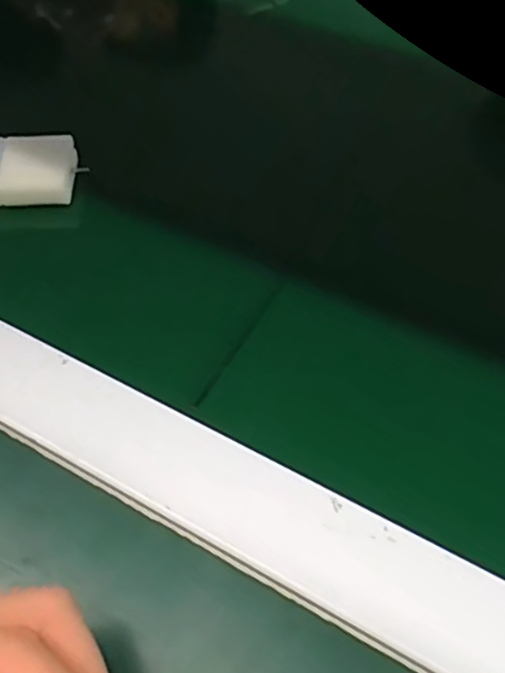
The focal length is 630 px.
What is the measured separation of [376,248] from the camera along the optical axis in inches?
26.83

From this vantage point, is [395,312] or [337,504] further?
[395,312]

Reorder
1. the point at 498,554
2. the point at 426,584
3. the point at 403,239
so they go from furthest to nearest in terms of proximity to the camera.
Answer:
the point at 403,239 → the point at 498,554 → the point at 426,584

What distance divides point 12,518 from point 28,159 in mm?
193

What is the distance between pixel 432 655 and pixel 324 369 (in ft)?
1.528

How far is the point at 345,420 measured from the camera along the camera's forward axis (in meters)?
0.669

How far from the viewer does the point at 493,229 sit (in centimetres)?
66.4

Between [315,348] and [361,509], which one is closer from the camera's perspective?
[361,509]

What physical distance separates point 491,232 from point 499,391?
0.167 m

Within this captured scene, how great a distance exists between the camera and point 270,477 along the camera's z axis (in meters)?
0.252

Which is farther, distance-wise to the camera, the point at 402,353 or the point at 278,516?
the point at 402,353

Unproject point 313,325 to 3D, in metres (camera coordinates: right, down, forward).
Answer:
(0.066, -0.012, 0.685)

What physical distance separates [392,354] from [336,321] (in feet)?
0.227

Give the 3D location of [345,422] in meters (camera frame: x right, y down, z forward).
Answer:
(0.098, 0.090, 0.668)

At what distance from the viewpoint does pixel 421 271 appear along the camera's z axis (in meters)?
0.684

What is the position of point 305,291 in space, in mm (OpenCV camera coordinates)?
(57, -49, 681)

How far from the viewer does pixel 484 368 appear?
0.665 metres

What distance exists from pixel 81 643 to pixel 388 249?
1.848 ft

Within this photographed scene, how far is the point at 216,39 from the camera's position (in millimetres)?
1125

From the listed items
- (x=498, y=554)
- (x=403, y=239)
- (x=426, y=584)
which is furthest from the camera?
(x=403, y=239)

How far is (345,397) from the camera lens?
2.215 feet

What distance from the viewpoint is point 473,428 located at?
0.648 m

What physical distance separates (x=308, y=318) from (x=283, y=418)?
0.359ft
